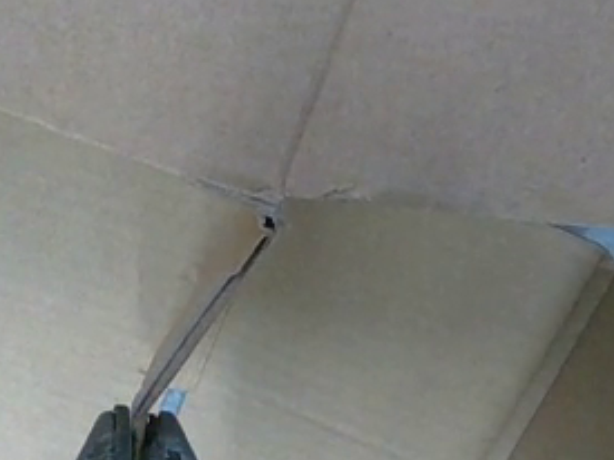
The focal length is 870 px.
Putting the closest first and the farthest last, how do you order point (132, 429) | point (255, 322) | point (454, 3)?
1. point (132, 429)
2. point (454, 3)
3. point (255, 322)

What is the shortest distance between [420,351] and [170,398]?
2.07 inches

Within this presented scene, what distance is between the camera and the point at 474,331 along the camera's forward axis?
0.182 m

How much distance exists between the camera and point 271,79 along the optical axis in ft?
0.515

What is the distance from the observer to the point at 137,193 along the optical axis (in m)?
0.169

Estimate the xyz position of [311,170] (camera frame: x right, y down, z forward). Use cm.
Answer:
(0.0, -1.0, 15.9)

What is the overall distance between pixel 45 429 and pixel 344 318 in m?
0.069

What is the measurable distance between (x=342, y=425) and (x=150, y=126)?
76 mm

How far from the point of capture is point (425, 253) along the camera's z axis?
17.6 cm

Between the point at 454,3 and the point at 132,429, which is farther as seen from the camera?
the point at 454,3

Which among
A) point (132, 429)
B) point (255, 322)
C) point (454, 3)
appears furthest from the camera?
point (255, 322)

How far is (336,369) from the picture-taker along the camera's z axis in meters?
0.183

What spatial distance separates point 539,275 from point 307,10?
6.9cm

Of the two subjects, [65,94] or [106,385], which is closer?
[65,94]

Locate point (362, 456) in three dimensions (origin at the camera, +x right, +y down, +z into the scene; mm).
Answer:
(12, 49, 189)

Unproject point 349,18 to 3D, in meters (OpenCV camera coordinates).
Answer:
(0.006, -0.035, 0.155)

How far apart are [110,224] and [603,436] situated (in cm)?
10.2

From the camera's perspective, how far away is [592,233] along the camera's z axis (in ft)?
0.580

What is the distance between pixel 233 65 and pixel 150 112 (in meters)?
0.017

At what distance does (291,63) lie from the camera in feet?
0.514

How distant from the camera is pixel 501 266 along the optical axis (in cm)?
17.8

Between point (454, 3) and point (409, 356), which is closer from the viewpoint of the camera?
point (454, 3)

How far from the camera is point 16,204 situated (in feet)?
0.554
